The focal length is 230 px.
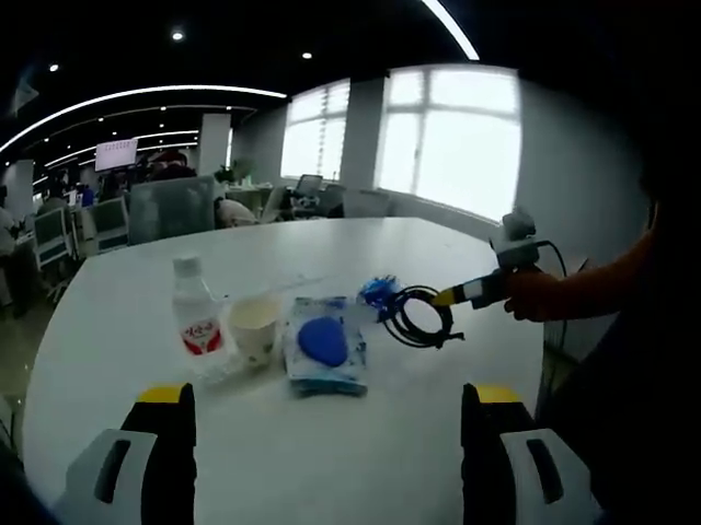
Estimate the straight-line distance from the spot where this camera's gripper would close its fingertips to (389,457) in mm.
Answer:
184

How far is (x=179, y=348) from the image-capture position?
0.310m

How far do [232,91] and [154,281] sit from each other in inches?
207.24

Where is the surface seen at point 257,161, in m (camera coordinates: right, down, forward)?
(-2.058, -2.846, 4.943)

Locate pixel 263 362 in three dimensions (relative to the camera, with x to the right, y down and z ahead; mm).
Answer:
(-113, 123, 306)

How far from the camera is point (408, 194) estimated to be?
266.0 centimetres

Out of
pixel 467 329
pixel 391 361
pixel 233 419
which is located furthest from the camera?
pixel 467 329

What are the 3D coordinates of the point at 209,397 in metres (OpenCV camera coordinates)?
(-0.178, 0.162, 0.246)

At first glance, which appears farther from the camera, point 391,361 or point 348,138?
point 348,138

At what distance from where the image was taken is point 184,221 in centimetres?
91.9

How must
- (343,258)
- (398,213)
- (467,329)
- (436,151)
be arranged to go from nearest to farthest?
(467,329), (343,258), (436,151), (398,213)

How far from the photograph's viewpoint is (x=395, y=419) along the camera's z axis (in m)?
0.253

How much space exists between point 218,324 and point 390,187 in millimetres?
2967

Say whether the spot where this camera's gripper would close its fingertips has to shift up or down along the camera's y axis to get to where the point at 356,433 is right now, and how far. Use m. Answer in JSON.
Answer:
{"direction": "down", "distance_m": 0.137}

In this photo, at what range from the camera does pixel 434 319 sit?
0.447 metres

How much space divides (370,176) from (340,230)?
2.334 m

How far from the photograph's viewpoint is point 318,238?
32.99 inches

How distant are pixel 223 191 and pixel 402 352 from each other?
3.137m

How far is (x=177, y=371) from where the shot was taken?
0.270 metres

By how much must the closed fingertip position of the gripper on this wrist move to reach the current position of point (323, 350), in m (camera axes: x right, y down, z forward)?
(-0.025, 0.062, 0.219)

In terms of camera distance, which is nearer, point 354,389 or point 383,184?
point 354,389

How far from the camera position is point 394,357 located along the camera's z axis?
35.5 centimetres

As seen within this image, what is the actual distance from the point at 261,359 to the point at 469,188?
2.526m

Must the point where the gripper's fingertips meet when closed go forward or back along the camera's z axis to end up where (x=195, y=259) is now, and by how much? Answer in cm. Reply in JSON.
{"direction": "forward", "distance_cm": 8.1}

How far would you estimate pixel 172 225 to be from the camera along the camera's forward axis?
88.6 cm

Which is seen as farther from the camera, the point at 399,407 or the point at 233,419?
the point at 399,407

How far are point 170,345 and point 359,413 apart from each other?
32.9 cm
